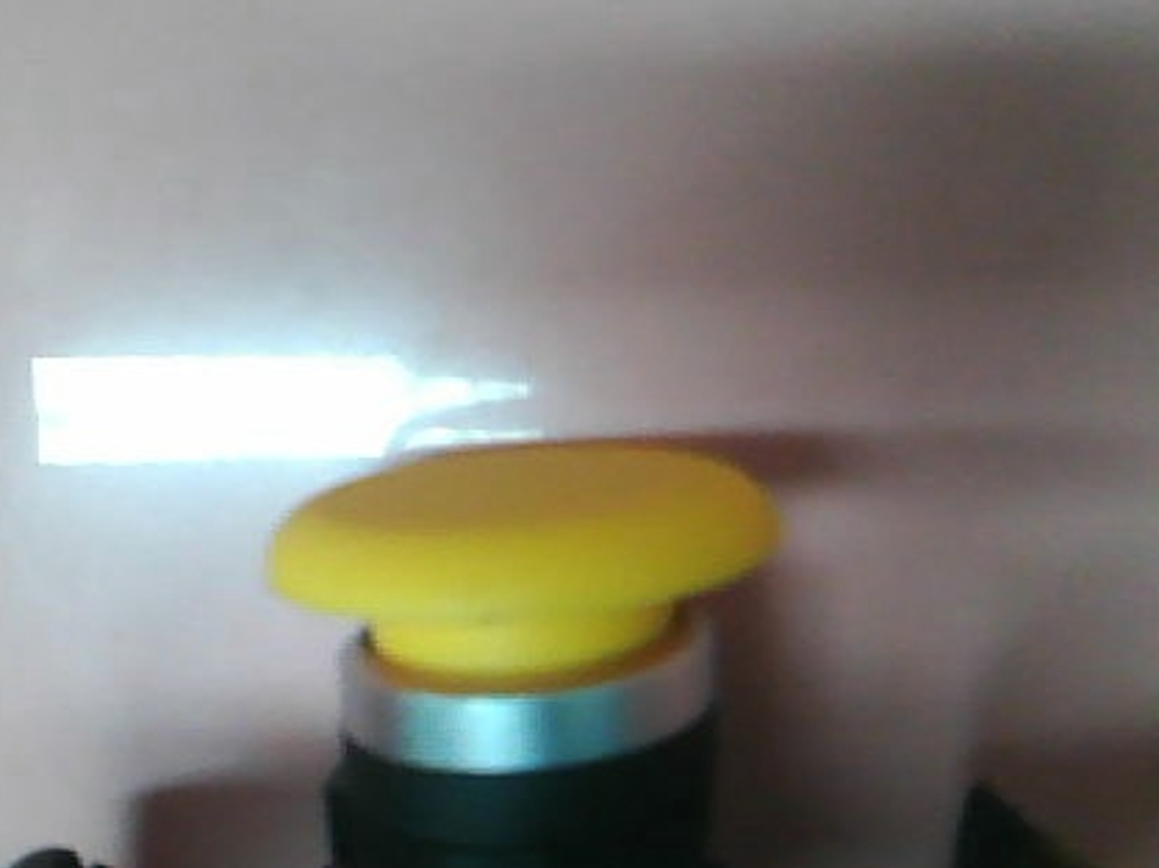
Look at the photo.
Prompt: Guess the length of the yellow cap. Tell me briefly.
Response: Probably 1.4 inches.

